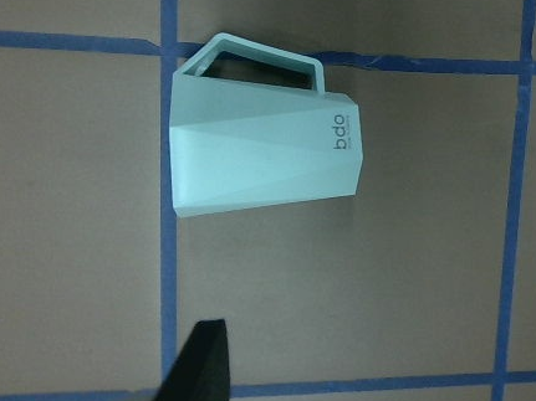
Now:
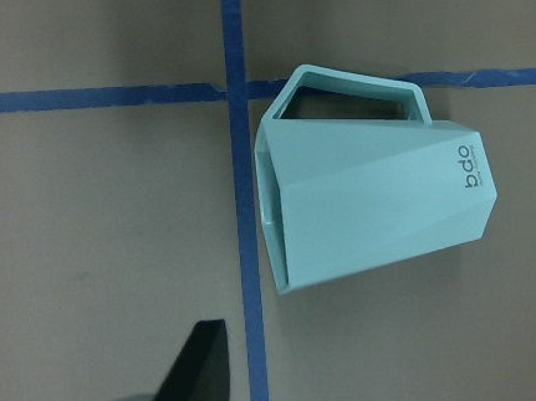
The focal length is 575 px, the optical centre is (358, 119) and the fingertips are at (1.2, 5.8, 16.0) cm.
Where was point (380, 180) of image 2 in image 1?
[258, 133]
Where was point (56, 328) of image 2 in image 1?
[6, 223]
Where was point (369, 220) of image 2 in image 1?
[244, 163]
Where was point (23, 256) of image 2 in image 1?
out of view
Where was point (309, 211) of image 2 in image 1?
[191, 149]
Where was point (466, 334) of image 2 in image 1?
[353, 277]
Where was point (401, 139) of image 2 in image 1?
[285, 102]
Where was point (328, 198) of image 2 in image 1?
[210, 140]
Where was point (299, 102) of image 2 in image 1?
[221, 64]
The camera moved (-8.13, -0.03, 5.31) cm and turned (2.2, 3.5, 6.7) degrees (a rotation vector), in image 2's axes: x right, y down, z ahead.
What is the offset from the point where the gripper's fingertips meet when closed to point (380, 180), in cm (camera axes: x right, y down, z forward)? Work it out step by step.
Match in image 1: (258, 133)
Lens distortion: small
Corrected for the turn = (258, 133) rotated by (-2.2, -3.5, -6.7) degrees = (225, 169)
Shift in x = 225 - 380 = -155 px
Pixels from centre = 225 - 358 = -133 px
Depth = (focal length * move right - pixels from centre * move ahead) / shift = (575 * (-8.13) - (-133) * 5.31) / (-155) = (-4674.75 - (-706.23)) / (-155) = -3968.52 / (-155) = 25.6 cm
Right of the camera = (x - centre x) * depth / focal length = (380 - 358) * 25.6 / 575 = 1.0 cm
Down from the camera = (y - centre y) * depth / focal length = (180 - 119) * 25.6 / 575 = 2.7 cm
From the fingertips = (right, down, depth) - fingertips = (1.0, 2.7, 25.6) - (1.2, 5.8, 16.0) = (-0.2, -3.1, 9.6) cm
Would closing now pinch that exact spot? no
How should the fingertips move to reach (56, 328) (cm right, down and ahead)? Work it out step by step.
Match in image 1: (6, 223)
Lens distortion: small
Corrected for the turn = (6, 223) rotated by (-2.2, -3.5, -6.7) degrees = (-31, 295)
Shift in x = -31 - 56 = -87 px
Pixels from centre = -31 - 358 = -389 px
Depth = (focal length * move right - pixels from centre * move ahead) / shift = (575 * (-8.13) - (-389) * 5.31) / (-87) = (-4674.75 - (-2065.59)) / (-87) = -2609.16 / (-87) = 30.0 cm
Right of the camera = (x - centre x) * depth / focal length = (56 - 358) * 30.0 / 575 = -15.8 cm
Down from the camera = (y - centre y) * depth / focal length = (328 - 119) * 30.0 / 575 = 10.9 cm
From the fingertips = (right, down, depth) - fingertips = (-15.8, 10.9, 30.0) - (1.2, 5.8, 16.0) = (-17.0, 5.1, 14.0) cm
Would closing now pinch that exact spot? no
